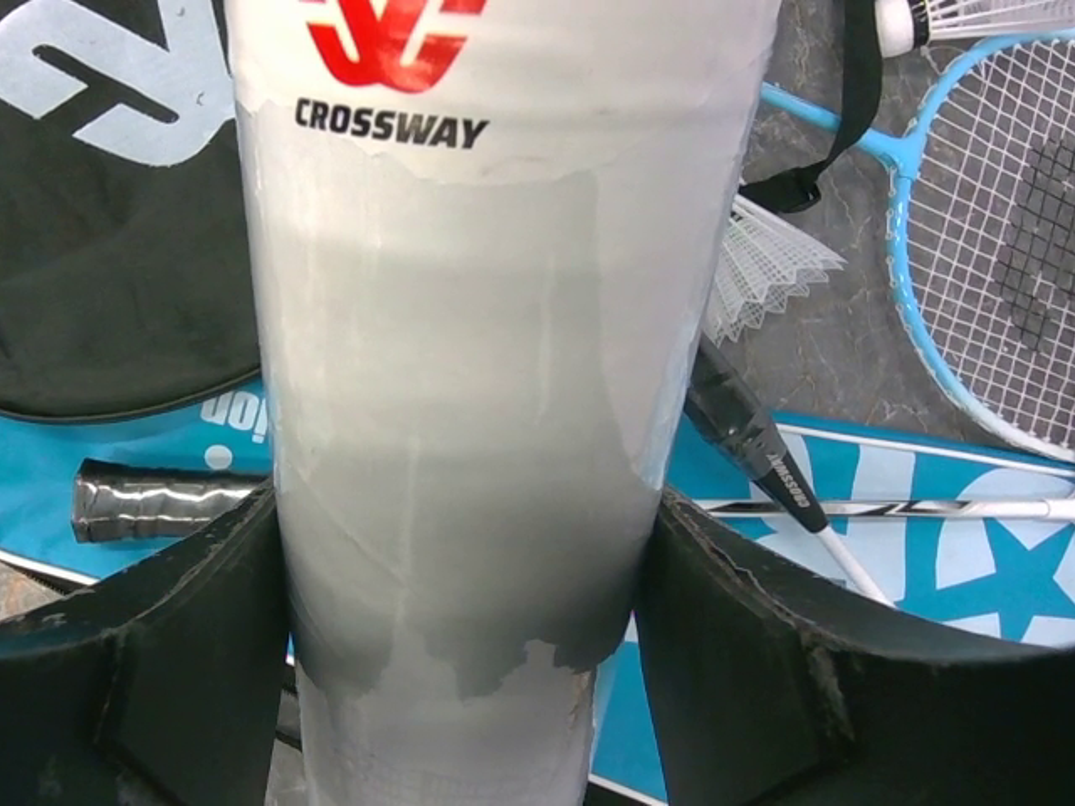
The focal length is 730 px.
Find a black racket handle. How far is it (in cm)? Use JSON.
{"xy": [731, 418], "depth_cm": 26.6}
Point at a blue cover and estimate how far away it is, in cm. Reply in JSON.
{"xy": [993, 578], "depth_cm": 31.7}
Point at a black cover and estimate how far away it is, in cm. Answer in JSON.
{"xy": [49, 227], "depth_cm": 24.8}
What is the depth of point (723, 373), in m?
0.265
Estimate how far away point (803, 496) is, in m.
0.274
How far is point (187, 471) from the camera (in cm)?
26.3
